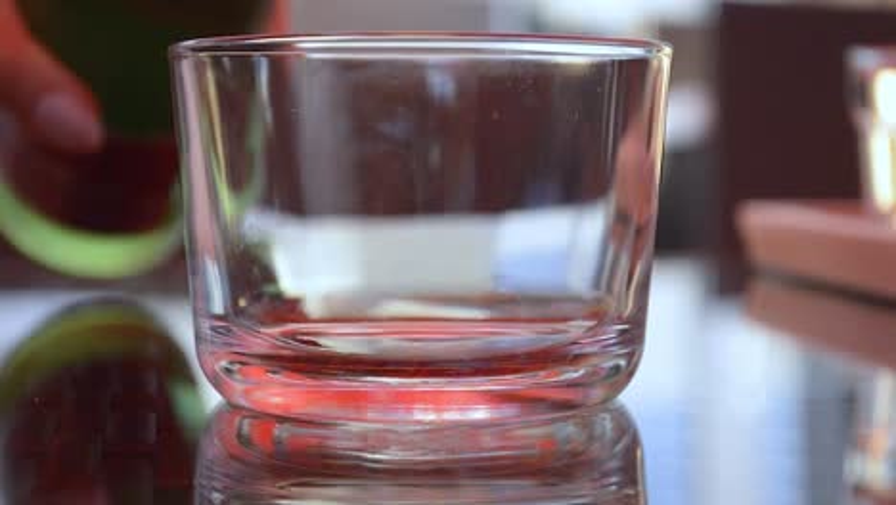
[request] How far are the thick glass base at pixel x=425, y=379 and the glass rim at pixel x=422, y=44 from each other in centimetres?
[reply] 5.5 centimeters.
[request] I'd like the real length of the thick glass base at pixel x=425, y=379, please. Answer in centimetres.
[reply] 6.5 centimeters.
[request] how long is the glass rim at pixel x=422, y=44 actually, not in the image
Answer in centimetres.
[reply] 8.0 centimeters.
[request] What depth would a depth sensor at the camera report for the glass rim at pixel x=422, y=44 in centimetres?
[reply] 34.4 centimeters.
